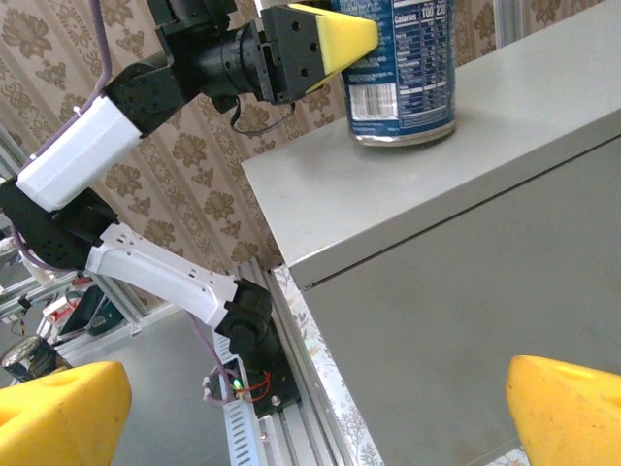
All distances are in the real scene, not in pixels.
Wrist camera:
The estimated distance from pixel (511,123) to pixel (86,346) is 93.1 centimeters.
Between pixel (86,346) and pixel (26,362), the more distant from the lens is pixel (86,346).
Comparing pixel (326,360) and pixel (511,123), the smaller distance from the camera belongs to pixel (511,123).
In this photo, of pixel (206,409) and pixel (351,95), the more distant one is pixel (206,409).
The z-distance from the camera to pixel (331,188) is 28.0 centimeters.
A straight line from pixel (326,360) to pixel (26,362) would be 55.4 centimeters long.
